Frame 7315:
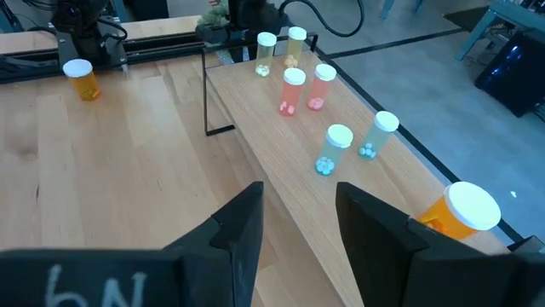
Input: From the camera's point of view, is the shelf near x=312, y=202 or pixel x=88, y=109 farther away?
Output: pixel x=88, y=109
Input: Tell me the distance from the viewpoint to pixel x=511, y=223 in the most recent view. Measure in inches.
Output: 59.2
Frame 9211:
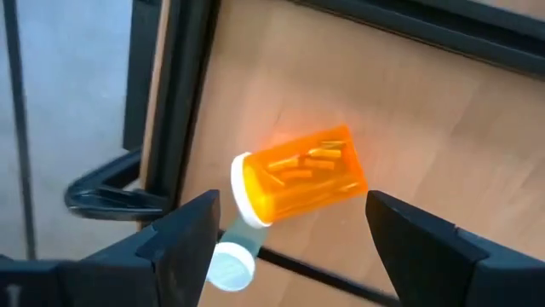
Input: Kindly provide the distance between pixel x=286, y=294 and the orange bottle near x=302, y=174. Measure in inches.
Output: 4.3
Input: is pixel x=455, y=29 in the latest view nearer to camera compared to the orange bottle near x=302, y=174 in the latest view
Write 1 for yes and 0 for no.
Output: 1
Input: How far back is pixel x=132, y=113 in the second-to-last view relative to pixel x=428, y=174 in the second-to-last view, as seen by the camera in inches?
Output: 7.3
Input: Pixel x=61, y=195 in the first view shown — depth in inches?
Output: 16.2
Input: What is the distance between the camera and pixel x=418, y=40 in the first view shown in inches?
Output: 109.6
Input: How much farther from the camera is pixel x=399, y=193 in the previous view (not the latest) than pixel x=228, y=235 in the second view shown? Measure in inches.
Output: 6.7
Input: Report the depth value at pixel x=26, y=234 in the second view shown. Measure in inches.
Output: 66.8
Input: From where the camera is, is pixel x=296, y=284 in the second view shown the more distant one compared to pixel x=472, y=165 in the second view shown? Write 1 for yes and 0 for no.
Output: 1
